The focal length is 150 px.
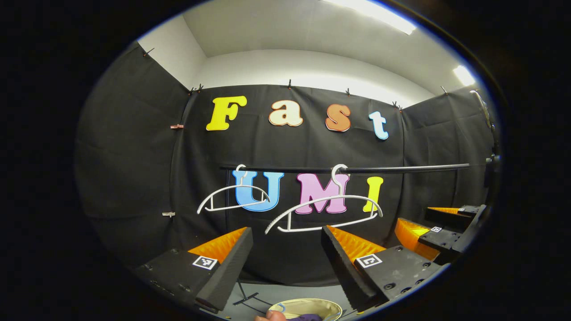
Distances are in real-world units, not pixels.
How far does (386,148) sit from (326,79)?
2.801 ft

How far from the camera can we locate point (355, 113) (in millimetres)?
925

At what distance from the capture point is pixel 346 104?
0.945 meters

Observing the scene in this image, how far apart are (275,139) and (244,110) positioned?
347 millimetres

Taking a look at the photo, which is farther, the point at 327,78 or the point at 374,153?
the point at 327,78

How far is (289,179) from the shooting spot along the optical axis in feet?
2.805

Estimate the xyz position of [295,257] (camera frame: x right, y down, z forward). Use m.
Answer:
(0.070, 0.718, 0.747)

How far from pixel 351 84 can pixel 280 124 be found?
0.856 meters

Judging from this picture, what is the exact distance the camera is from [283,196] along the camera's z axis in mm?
833

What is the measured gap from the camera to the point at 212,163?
2.961 ft

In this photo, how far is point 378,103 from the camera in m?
0.920

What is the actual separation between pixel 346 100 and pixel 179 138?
1.355 m

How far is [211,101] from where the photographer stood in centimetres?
96.0

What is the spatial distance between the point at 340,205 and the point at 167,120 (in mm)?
1373

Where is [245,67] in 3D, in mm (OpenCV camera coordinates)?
(-399, -1070, 1091)

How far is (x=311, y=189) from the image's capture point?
0.810 meters

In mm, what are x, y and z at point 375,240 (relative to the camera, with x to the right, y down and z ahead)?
(659, 652, 731)

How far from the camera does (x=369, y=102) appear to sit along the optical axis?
36.54 inches

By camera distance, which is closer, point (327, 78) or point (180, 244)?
point (180, 244)

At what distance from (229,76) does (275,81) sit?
1.531 feet

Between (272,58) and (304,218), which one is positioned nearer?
(304,218)
